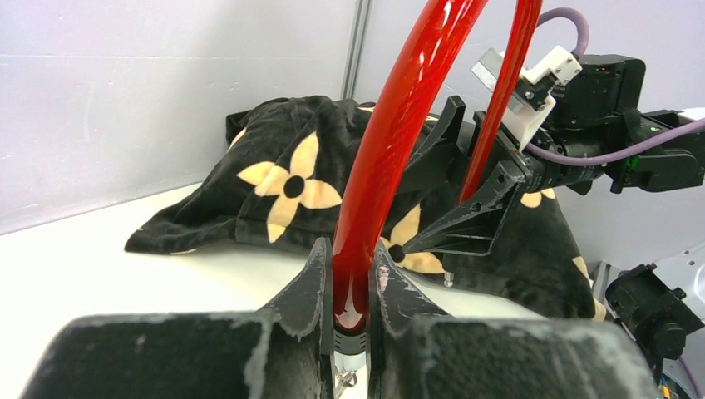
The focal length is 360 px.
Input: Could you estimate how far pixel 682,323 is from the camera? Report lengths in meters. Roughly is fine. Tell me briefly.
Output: That's 0.42 m.
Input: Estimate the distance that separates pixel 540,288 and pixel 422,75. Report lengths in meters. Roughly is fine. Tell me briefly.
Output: Close to 0.59 m.
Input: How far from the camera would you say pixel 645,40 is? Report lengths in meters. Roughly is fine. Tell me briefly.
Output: Somewhere near 0.62 m.
